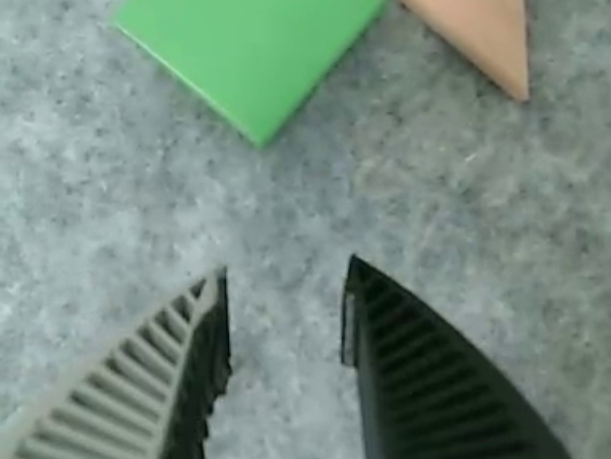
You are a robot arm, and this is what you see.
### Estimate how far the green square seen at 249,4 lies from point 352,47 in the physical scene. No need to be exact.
23 mm.

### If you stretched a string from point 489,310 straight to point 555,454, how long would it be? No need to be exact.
70 mm.

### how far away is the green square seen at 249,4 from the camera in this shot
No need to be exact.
125 mm.

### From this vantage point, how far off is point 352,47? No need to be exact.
138 mm.

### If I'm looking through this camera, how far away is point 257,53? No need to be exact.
127 mm.

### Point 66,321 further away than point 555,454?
Yes.

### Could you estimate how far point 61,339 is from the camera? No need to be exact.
148 mm.

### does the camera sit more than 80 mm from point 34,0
Yes.

